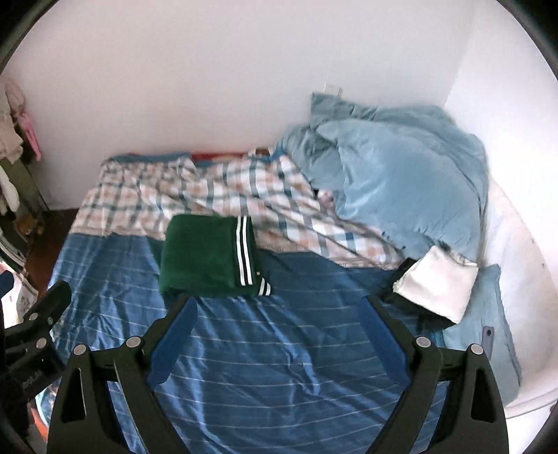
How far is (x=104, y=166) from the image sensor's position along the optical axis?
3.544 ft

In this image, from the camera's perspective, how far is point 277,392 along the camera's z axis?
58.3 centimetres

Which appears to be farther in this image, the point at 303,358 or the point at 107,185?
the point at 107,185

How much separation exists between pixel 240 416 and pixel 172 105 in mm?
1567

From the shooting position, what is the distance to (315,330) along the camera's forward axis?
2.452ft

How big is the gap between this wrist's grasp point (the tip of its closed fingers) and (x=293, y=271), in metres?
0.774

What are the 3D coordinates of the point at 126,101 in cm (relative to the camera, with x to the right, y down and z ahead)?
(-95.7, -84.7, 89.1)

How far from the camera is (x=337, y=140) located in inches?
40.16

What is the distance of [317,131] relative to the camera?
114.6 centimetres

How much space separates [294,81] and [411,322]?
55.69 inches

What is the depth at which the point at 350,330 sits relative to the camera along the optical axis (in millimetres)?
749

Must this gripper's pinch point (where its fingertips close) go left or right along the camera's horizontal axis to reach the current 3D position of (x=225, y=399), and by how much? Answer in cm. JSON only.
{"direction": "left", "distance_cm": 17.4}

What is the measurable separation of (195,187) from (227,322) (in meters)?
0.734

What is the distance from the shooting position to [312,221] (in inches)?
39.28

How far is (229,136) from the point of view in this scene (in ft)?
4.153

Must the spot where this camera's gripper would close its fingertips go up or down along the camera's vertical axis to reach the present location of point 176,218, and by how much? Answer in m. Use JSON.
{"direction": "up", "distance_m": 0.111}

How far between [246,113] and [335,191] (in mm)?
721

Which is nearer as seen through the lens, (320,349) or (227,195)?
(320,349)

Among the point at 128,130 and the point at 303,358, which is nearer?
the point at 303,358

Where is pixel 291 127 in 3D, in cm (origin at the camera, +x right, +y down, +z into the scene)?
(8.5, -69.3, 126.0)

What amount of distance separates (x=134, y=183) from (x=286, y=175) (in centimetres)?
90.9

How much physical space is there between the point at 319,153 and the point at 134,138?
4.051 feet

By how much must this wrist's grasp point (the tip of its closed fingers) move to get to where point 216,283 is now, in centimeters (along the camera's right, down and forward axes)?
(-22.6, 13.8, 61.6)

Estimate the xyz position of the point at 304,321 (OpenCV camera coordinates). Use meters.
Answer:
(0.103, 0.326, 0.765)

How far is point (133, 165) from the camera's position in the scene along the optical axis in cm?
114.0
